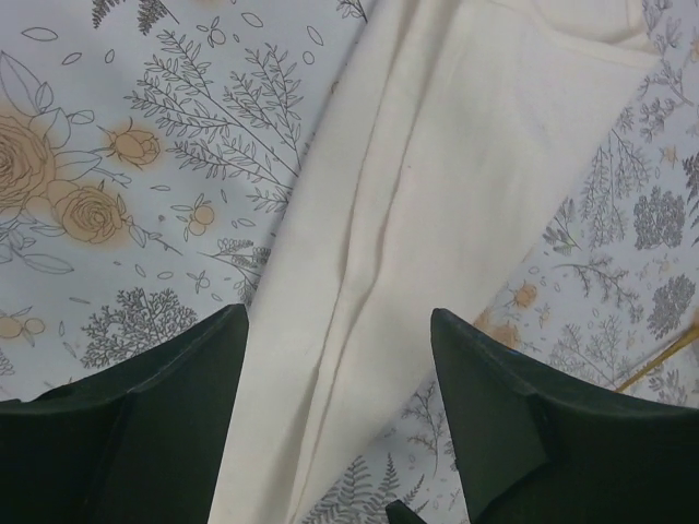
- distance from camera to the spot at pixel [309, 288]?
- 253 mm
- distance from camera to the spot at pixel [103, 90]?
- 192 mm
- distance from camera to the spot at pixel [179, 102]?
- 204 mm
- distance from camera to the spot at pixel [622, 328]?
- 371 mm
- distance from camera to the spot at pixel [209, 28]?
- 200 mm
- distance from camera to the spot at pixel [372, 175]?
- 249 mm
- I need the actual distance from the spot at pixel [103, 90] to the spot at pixel [622, 328], not the on-screen one.
- 418 mm
